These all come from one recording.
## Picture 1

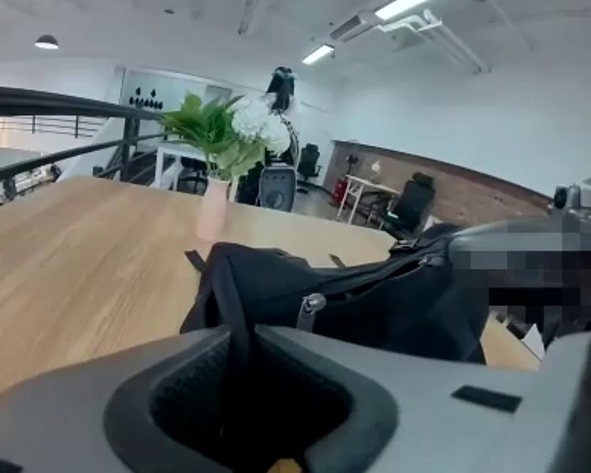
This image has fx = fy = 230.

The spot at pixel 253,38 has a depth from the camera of 14 ft.
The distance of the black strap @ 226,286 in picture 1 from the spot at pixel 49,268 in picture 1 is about 1 ft.
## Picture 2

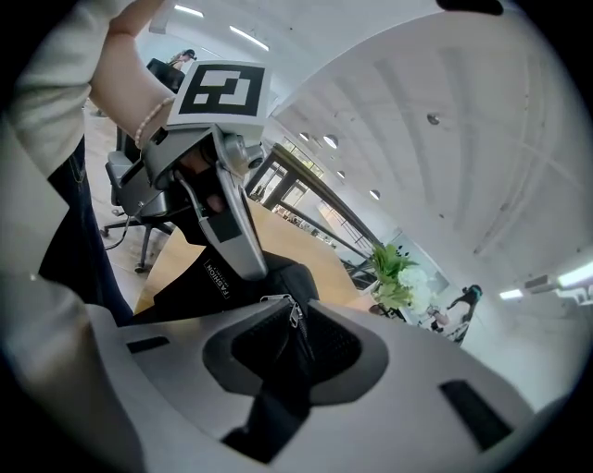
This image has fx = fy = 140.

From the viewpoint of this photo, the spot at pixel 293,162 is 2 ft away.
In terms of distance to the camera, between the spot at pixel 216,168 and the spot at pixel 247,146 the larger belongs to the spot at pixel 247,146.
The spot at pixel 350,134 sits 13 ft from the camera.
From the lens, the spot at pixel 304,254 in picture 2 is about 2 ft away.
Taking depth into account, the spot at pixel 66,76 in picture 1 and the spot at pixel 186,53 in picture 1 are 9 ft apart.
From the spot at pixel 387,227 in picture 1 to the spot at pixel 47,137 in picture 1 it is 22 ft.
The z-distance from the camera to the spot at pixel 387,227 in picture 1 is 11 ft.
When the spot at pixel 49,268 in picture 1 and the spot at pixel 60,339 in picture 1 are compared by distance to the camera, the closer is the spot at pixel 60,339 in picture 1.
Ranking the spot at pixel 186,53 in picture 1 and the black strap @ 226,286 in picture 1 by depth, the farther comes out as the spot at pixel 186,53 in picture 1.
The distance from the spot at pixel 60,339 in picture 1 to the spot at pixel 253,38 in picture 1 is 20 ft.
